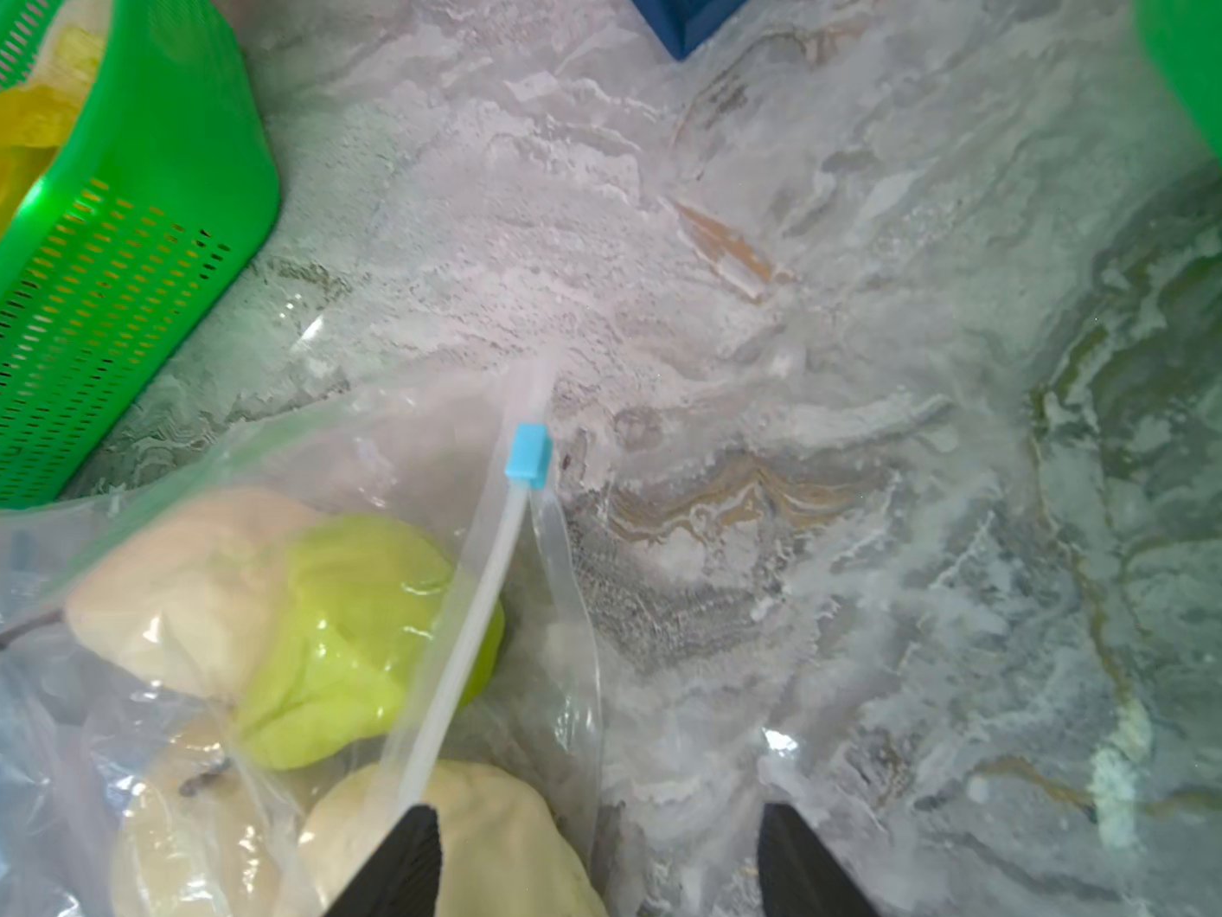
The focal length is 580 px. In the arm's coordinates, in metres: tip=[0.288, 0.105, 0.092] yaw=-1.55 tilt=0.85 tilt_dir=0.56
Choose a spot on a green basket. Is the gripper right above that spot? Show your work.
Green basket: pixel (145, 218)
Going straight down, the gripper lands at: (744, 767)
Gap right in the picture ≈ -0.264 m
Gap up in the picture ≈ 0.224 m
Picture right, in the arm's axes = (cos(yaw), sin(yaw)) = (cos(-1.55), sin(-1.55)) = (0.021, -1.000)
Picture up, in the arm's axes = (-sin(yaw), cos(yaw)) = (1.000, 0.021)
Move = gap right × picture right + gap up × picture up = -0.264 × (0.021, -1.000) + 0.224 × (1.000, 0.021) = (0.218, 0.269) m
Goal = tip + move = (0.288, 0.105) + (0.218, 0.269) = (0.506, 0.374) m
Length of the move = √(0.218² + 0.269²) = 0.346 m
Lined up (within 0.02 m)? 0.346 ≥ 0.02, so no
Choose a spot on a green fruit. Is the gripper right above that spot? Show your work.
Green fruit: pixel (370, 578)
Going straight down, the gripper lands at: (744, 767)
Gap right in the picture ≈ -0.103 m
Gap up in the picture ≈ 0.051 m
Picture right, in the arm's axes = (cos(yaw), sin(yaw)) = (cos(-1.55), sin(-1.55)) = (0.021, -1.000)
Picture up, in the arm's axes = (-sin(yaw), cos(yaw)) = (1.000, 0.021)
Move = gap right × picture right + gap up × picture up = -0.103 × (0.021, -1.000) + 0.051 × (1.000, 0.021) = (0.049, 0.104) m
Goal = tip + move = (0.288, 0.105) + (0.049, 0.104) = (0.337, 0.209) m
Length of the move = √(0.049² + 0.104²) = 0.115 m
Lined up (within 0.02 m)? 0.115 ≥ 0.02, so no
